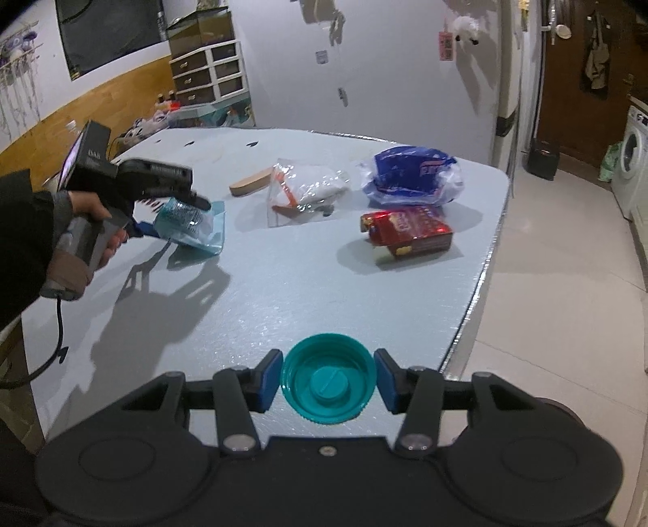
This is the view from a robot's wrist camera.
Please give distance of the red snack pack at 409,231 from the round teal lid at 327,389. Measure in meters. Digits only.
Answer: 0.209
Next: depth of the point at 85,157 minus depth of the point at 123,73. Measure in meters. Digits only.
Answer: -0.848
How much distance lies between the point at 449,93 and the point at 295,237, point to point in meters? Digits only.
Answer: 0.824
